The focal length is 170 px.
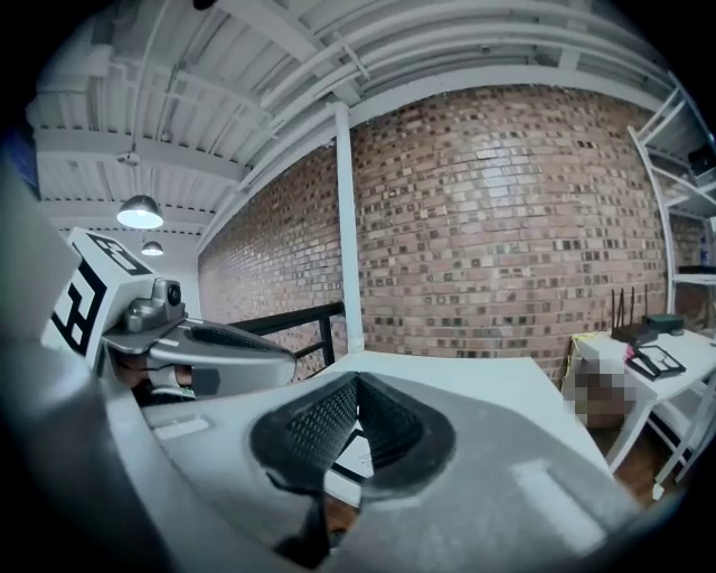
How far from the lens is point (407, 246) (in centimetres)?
92.4

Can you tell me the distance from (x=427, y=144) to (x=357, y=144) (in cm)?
52.0

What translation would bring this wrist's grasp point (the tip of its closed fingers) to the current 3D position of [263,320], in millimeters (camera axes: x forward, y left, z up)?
(550, 401, -80)

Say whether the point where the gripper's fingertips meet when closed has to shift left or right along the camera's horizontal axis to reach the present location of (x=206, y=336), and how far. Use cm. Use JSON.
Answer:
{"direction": "left", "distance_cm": 12.4}

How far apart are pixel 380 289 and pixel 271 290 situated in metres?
1.131

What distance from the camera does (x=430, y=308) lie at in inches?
34.81

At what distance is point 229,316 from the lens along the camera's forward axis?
2.146m

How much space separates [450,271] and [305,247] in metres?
1.047

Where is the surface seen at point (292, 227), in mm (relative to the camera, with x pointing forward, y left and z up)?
(1367, 582, 536)

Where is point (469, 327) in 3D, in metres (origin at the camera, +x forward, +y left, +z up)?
(0.787, -0.575, -0.199)

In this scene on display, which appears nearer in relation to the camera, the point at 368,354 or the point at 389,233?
the point at 368,354

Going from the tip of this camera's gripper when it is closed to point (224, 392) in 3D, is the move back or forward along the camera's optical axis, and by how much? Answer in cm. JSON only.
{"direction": "back", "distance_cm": 3.5}

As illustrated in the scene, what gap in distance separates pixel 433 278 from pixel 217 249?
10.511 ft

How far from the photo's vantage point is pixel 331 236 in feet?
3.837

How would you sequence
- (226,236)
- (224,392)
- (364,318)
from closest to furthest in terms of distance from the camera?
(224,392) < (364,318) < (226,236)

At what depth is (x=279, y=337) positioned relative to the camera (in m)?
1.515

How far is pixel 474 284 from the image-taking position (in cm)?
76.5

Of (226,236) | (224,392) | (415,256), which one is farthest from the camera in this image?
(226,236)

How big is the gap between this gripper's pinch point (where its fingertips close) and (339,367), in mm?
594

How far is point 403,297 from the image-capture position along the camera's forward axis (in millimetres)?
953

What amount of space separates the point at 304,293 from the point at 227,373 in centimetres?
131.0

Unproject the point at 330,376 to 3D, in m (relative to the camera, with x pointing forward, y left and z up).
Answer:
(0.098, 0.018, -0.054)

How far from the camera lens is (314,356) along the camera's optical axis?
4.323 feet

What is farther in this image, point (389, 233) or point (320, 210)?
point (320, 210)

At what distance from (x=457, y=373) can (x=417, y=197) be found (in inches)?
35.27

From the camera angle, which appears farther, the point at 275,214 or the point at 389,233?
the point at 275,214

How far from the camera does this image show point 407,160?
0.873 metres
